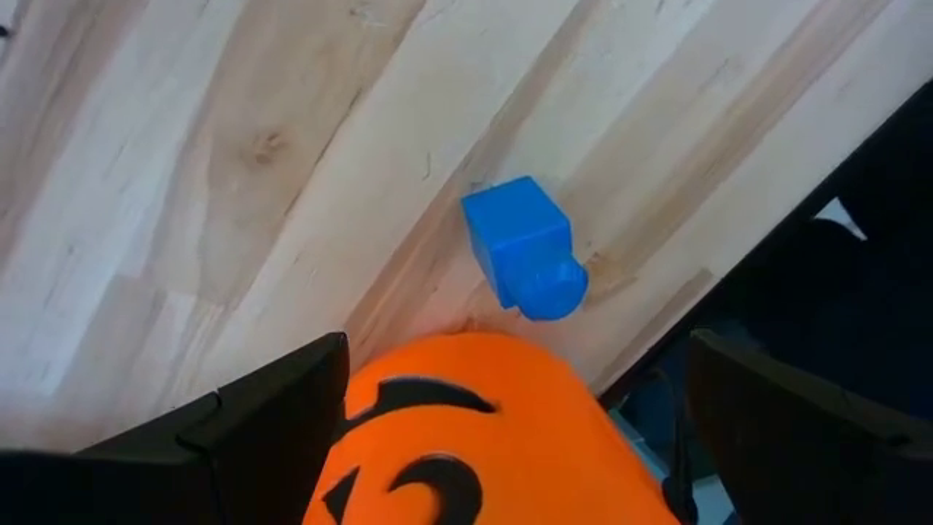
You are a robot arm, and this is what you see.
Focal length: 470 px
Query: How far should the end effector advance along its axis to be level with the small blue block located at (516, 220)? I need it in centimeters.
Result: about 7.4 cm
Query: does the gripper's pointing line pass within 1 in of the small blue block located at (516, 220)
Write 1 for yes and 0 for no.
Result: 1
